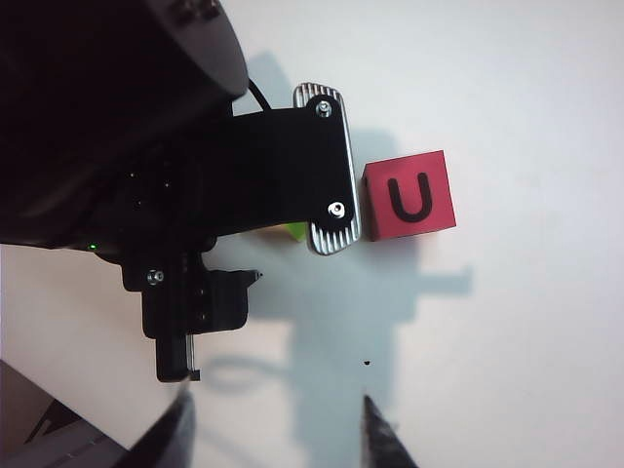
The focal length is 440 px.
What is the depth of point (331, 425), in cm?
33.0
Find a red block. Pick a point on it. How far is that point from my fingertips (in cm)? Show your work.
Where the fingertips would meet: pixel (276, 405), depth ≈ 9.6 cm
Red block: pixel (408, 187), depth ≈ 28.5 cm
Forward = object depth − fingertip depth = 28.5 − 9.6 = 18.9 cm
Right of the fingertips ≈ 6.7 cm
Down from the fingertips ≈ -6.6 cm
Straight-line distance = √(forward² + right² + down²) = √(18.9² + 6.7² + (-6.6)²) = 21.1 cm
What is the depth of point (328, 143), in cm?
18.5
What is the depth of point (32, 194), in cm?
12.4
